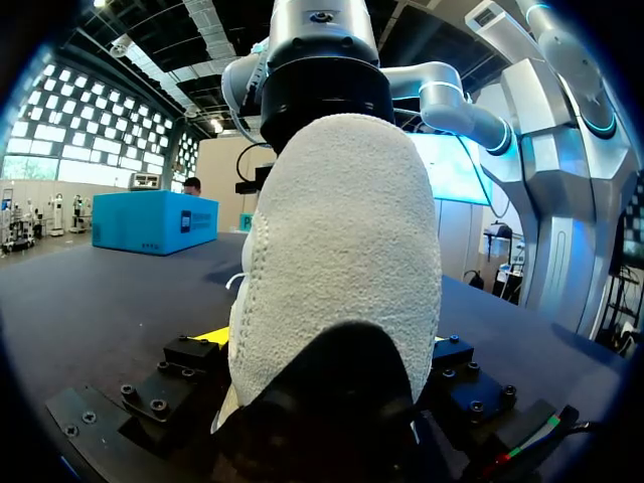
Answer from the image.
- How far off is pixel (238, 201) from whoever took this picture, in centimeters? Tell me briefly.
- The depth of pixel (238, 201) is 231.8 centimeters.
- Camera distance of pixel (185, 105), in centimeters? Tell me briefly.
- The estimated depth of pixel (185, 105) from the camera is 411.4 centimeters.
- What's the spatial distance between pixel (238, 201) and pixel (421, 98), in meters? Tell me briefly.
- As the crow flies, pixel (238, 201) to pixel (421, 98) is 2.276 meters.
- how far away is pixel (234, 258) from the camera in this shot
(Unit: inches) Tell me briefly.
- Pixel (234, 258) sits 17.8 inches from the camera.
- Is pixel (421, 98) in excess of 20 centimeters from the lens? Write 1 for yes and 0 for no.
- 1
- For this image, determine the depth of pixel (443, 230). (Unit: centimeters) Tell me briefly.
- From the lens, pixel (443, 230) is about 231.1 centimeters away.
